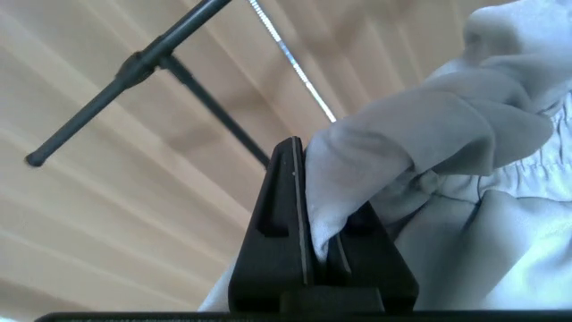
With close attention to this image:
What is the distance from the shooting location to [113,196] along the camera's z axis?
2.627 feet

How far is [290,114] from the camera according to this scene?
0.785 m

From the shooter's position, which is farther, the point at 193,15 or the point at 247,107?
the point at 247,107

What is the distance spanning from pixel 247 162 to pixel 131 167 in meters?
0.304

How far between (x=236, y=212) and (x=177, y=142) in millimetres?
322

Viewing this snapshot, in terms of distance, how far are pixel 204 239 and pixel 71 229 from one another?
38.6cm

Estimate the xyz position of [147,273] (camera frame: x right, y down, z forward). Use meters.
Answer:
(-0.480, 0.398, 1.027)

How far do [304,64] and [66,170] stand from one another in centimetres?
64.3

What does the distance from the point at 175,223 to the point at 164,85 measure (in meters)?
0.458

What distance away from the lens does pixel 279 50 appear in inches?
26.01

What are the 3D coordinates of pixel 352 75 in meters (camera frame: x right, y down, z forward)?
(0.178, -0.218, 0.738)

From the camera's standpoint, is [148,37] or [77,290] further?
[77,290]

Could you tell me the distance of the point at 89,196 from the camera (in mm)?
786

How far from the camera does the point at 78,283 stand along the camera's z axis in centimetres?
96.5

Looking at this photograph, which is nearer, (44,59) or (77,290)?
(44,59)

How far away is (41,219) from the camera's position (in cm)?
79.6

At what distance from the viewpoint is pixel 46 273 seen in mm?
899

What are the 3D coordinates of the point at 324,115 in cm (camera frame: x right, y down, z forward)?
(11.7, -12.5, 80.2)

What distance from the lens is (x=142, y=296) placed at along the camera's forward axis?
1102 mm

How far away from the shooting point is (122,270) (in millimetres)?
990

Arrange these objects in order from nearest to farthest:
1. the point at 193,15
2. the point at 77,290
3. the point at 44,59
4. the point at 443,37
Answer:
the point at 193,15, the point at 44,59, the point at 443,37, the point at 77,290

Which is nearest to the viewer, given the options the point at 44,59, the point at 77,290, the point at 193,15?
the point at 193,15

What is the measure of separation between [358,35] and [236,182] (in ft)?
1.675
